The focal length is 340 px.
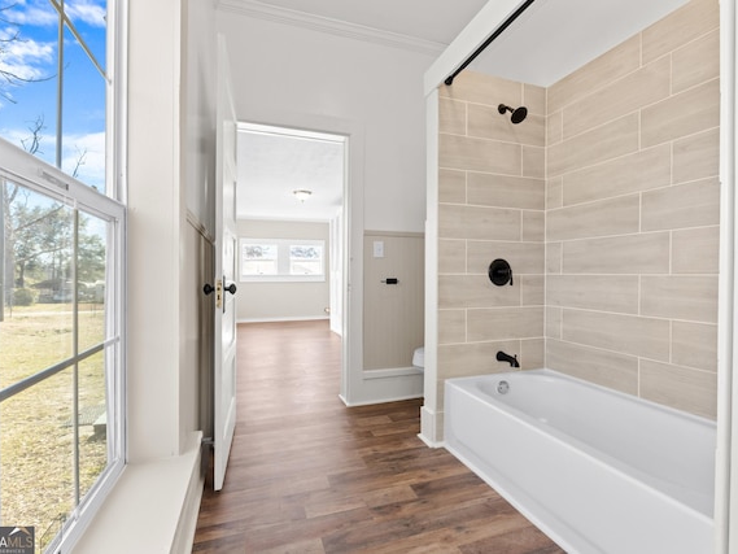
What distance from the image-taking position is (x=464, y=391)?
5.98ft

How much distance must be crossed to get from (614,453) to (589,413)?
0.71ft

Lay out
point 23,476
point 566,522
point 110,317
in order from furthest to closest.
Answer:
point 566,522, point 110,317, point 23,476

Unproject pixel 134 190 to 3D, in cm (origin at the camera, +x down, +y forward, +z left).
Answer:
(-26, 101, 70)

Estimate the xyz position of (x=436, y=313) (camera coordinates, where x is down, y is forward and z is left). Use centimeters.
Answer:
(21, 198, -39)

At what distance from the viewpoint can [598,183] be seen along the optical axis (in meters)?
1.91

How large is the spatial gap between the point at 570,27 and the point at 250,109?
2178 millimetres

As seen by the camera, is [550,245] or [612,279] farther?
[550,245]

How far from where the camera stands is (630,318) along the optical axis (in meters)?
1.75

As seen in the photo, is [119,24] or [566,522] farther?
[566,522]

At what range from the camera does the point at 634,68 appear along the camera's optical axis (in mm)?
1740

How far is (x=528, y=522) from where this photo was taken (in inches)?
52.8

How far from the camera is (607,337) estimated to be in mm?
1865

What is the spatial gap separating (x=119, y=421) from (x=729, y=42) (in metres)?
1.71

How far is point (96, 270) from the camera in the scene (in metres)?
0.87

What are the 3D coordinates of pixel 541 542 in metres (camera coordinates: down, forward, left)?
(0.96, 1.23, -0.62)

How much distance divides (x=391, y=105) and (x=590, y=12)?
52.8 inches

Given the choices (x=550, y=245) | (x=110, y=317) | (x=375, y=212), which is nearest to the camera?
(x=110, y=317)

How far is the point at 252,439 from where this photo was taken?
1.99 m

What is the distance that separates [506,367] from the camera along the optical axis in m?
2.12

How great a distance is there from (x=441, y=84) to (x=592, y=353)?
1.76 m

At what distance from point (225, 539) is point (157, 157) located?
1347 millimetres
